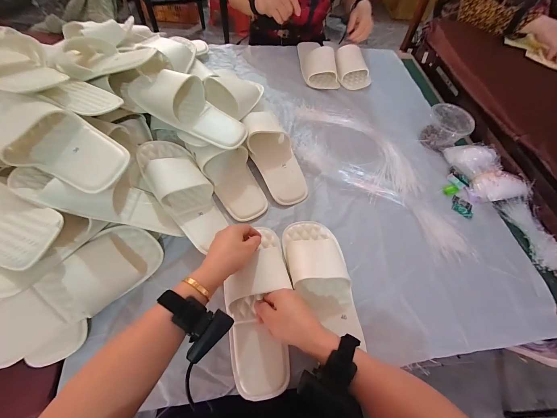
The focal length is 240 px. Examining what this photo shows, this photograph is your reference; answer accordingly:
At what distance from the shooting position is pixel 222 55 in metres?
0.794

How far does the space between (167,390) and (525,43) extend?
4.654 ft

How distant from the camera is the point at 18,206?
1.165ft

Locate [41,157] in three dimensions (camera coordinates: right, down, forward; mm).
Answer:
(-374, -80, 381)

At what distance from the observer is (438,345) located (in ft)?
1.428

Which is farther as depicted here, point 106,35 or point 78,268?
point 106,35

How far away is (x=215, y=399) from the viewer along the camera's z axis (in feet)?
1.254

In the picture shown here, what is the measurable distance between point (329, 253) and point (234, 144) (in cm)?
29.5

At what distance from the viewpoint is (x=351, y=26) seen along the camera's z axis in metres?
0.741

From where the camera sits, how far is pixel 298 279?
0.424 meters

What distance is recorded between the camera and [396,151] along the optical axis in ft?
2.085

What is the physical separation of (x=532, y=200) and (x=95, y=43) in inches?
42.37

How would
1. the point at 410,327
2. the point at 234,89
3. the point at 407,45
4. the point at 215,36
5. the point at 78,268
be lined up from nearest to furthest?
the point at 78,268 < the point at 410,327 < the point at 234,89 < the point at 407,45 < the point at 215,36

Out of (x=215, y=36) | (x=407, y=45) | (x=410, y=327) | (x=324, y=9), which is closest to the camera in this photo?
(x=410, y=327)

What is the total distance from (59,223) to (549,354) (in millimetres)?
1553

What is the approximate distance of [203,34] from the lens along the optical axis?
2078 millimetres

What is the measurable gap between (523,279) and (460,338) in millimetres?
210

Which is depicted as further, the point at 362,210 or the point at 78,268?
the point at 362,210

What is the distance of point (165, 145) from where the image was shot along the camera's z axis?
1.697 feet

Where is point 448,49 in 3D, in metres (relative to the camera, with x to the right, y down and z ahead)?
(0.537, -0.505, 0.765)

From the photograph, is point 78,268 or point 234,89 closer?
point 78,268

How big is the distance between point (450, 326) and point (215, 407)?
0.437 metres

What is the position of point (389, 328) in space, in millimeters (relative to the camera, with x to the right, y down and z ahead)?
(206, 220, 446)
